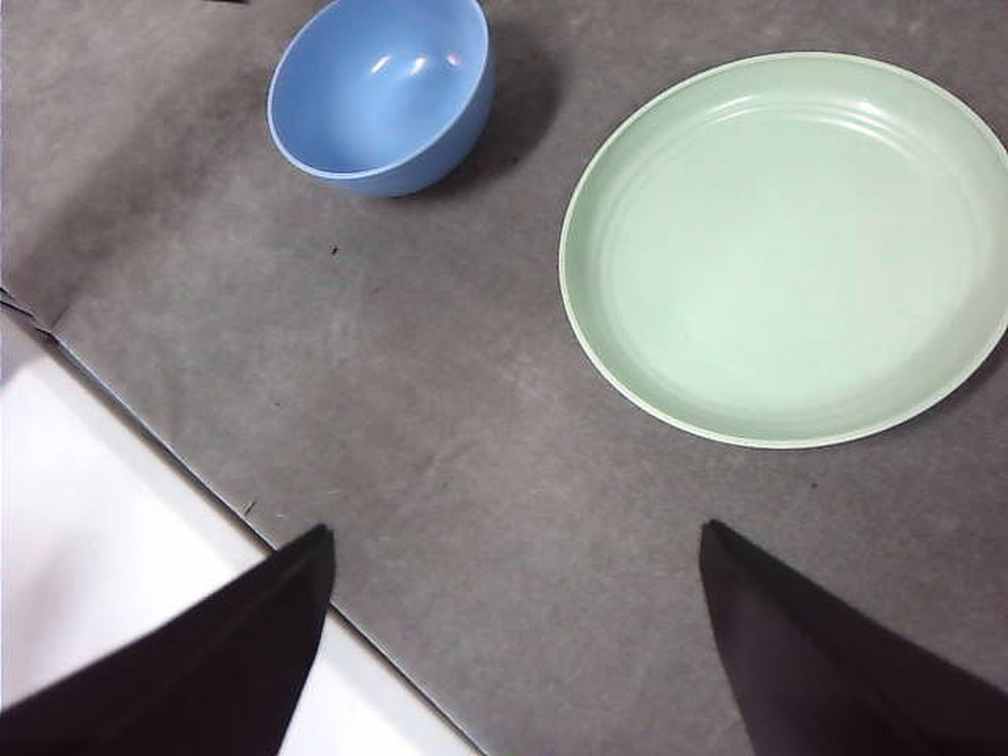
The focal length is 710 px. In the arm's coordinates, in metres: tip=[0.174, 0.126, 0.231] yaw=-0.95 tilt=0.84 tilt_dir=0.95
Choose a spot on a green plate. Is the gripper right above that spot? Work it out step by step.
Green plate: pixel (788, 243)
Going straight down, the gripper lands at: (682, 632)
Gap right in the image ≈ 0.066 m
Gap up in the image ≈ 0.178 m
Image right, in the arm's axes = (cos(yaw), sin(yaw)) = (cos(-0.95), sin(-0.95)) = (0.582, -0.813)
Image up, in the arm's axes = (-sin(yaw), cos(yaw)) = (0.813, 0.582)
Move = gap right × image right + gap up × image up = 0.066 × (0.582, -0.813) + 0.178 × (0.813, 0.582) = (0.183, 0.050) m
Goal = tip + move = (0.174, 0.126) + (0.183, 0.050) = (0.357, 0.176) m
Distance to move = √(0.183² + 0.050²) = 0.190 m
Lined up (within 0.02 m)? 0.190 ≥ 0.02, so no
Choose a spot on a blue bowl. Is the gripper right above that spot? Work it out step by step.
Blue bowl: pixel (381, 92)
Going straight down, the gripper lands at: (682, 632)
Gap right in the image ≈ -0.160 m
Gap up in the image ≈ 0.328 m
Image right, in the arm's axes = (cos(yaw), sin(yaw)) = (cos(-0.95), sin(-0.95)) = (0.582, -0.813)
Image up, in the arm's axes = (-sin(yaw), cos(yaw)) = (0.813, 0.582)
Move = gap right × image right + gap up × image up = -0.160 × (0.582, -0.813) + 0.328 × (0.813, 0.582) = (0.174, 0.321) m
Goal = tip + move = (0.174, 0.126) + (0.174, 0.321) = (0.348, 0.447) m
Distance to move = √(0.174² + 0.321²) = 0.365 m
Lined up (within 0.02 m)? 0.365 ≥ 0.02, so no
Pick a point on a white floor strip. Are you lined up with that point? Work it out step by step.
White floor strip: pixel (112, 583)
Going straight down, the gripper lands at: (682, 632)
Gap right in the image ≈ -0.314 m
Gap up in the image ≈ 0.029 m
Image right, in the arm's axes = (cos(yaw), sin(yaw)) = (cos(-0.95), sin(-0.95)) = (0.582, -0.813)
Image up, in the arm's axes = (-sin(yaw), cos(yaw)) = (0.813, 0.582)
Move = gap right × image right + gap up × image up = -0.314 × (0.582, -0.813) + 0.029 × (0.813, 0.582) = (-0.159, 0.272) m
Goal = tip + move = (0.174, 0.126) + (-0.159, 0.272) = (0.015, 0.398) m
Distance to move = √((-0.159)² + 0.272²) = 0.315 m
Lined up (within 0.02 m)? 0.315 ≥ 0.02, so no
